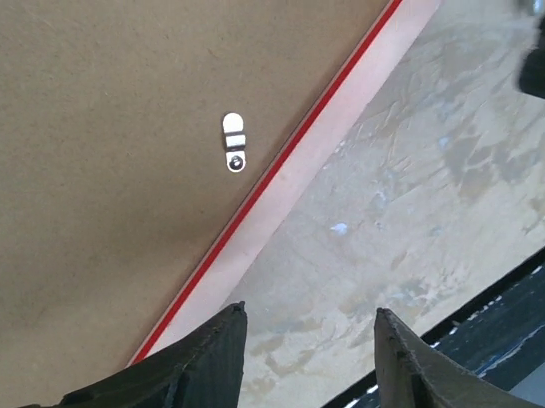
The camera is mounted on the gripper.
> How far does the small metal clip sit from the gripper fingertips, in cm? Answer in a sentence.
The small metal clip is 7.9 cm away.
